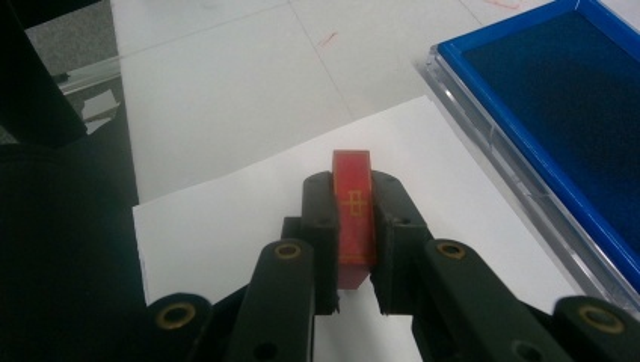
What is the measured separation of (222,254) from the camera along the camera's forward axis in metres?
0.137

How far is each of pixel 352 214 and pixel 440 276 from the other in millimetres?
32

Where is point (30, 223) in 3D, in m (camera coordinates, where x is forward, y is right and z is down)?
(0.152, -0.135, 0.020)

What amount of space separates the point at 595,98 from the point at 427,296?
131mm

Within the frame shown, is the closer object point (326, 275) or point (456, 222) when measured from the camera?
point (326, 275)

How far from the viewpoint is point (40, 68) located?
300 mm

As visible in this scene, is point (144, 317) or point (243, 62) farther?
point (243, 62)

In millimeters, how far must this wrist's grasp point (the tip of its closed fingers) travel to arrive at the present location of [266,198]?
47

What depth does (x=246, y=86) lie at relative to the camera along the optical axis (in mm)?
176

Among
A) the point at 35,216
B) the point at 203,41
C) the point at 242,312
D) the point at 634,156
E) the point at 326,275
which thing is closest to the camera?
the point at 242,312

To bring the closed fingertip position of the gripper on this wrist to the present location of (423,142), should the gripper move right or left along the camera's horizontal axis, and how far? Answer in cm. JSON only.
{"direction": "right", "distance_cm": 3.9}

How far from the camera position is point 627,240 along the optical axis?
0.113m

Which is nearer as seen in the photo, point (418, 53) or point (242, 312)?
point (242, 312)

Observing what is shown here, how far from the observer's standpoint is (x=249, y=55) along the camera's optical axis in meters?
0.186

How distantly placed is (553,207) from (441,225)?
4.2 centimetres

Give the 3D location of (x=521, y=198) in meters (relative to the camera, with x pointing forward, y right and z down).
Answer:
(0.137, 0.085, 0.007)

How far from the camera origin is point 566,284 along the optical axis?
4.78 inches

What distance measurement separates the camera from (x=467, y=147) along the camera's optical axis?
0.491ft

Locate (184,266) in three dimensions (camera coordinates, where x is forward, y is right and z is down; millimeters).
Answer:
(135, -56, 36)

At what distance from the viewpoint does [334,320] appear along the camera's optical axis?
0.123 m

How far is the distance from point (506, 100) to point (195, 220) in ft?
0.476

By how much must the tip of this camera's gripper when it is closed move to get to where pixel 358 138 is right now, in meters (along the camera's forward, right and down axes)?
(0.043, 0.010, -0.027)

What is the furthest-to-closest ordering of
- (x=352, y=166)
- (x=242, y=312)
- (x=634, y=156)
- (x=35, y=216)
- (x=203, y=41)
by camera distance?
(x=203, y=41) > (x=35, y=216) > (x=634, y=156) > (x=352, y=166) > (x=242, y=312)

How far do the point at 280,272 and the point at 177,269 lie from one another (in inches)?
3.49

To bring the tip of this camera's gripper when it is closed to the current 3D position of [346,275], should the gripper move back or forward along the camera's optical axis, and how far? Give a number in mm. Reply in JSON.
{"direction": "back", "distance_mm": 22}

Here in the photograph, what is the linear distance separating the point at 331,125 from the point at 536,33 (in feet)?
0.355

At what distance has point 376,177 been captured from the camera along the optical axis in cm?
10.3
